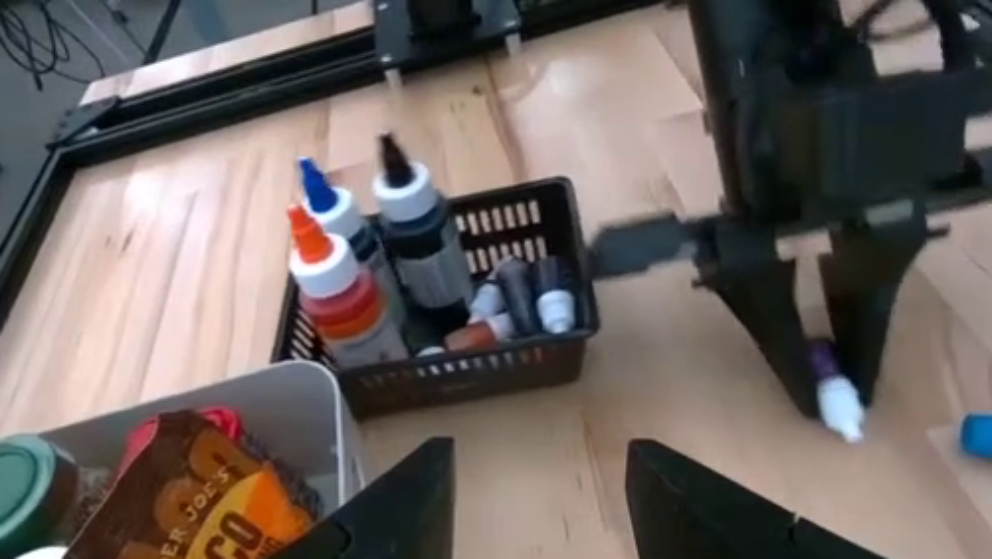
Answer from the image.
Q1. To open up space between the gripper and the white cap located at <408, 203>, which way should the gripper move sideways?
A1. right

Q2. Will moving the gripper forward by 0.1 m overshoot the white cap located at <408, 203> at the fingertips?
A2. no

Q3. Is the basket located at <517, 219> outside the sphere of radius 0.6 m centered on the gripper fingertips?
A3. no

